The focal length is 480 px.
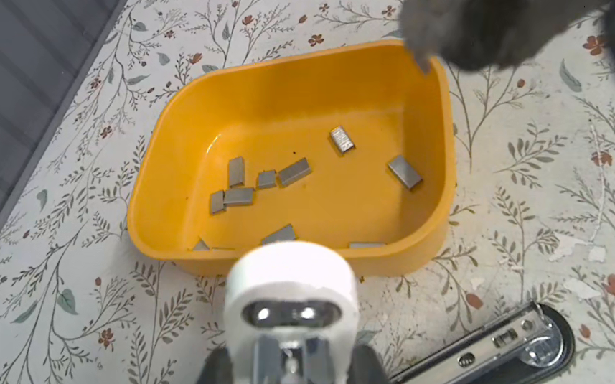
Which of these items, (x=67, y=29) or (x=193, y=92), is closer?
(x=193, y=92)

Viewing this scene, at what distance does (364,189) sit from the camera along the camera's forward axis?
1.274 feet

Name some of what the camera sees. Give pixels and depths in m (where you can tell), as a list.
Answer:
- small pink stapler [288,286]: 0.096 m
- yellow tray [308,52]

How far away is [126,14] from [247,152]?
34.7 cm

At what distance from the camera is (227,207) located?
42.4 cm

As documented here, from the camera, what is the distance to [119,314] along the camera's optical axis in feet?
1.37

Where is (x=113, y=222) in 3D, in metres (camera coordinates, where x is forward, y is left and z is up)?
(0.468, 0.187, -0.024)

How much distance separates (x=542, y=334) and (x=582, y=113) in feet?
0.52

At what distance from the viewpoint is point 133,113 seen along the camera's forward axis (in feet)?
1.76

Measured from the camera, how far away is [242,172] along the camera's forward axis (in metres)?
0.43

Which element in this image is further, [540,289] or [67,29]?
[67,29]

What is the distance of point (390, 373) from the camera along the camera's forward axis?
0.33 metres

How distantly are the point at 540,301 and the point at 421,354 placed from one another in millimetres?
79

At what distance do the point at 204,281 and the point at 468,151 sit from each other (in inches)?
9.03

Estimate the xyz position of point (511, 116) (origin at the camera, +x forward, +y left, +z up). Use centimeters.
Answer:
(37.6, -15.7, 5.7)

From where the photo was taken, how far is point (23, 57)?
572 millimetres

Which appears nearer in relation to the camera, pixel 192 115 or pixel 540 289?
pixel 540 289

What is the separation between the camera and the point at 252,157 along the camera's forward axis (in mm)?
442
